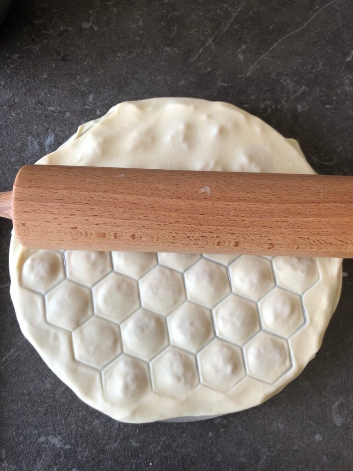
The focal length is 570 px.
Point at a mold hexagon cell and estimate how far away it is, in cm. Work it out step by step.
Position in the image: (236, 319)
Edge pixels: (230, 295), (242, 344)
Size in pixels = √((242 - 230)² + (344 - 295)²) = 50 px
True size ≈ 3.8 cm
Depth = focal length × true size / size in pixels = 570 × 3.8 / 50 = 43.3 cm
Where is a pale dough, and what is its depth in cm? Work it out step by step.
Position in the image: (174, 296)
Edge pixels: (160, 418), (193, 100)
Size in pixels = √((193 - 160)² + (418 - 100)²) = 320 px
True size ≈ 24.1 cm
Depth = focal length × true size / size in pixels = 570 × 24.1 / 320 = 42.9 cm
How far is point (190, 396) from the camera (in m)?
0.42
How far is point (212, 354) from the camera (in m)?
0.43
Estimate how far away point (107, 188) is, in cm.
39.0
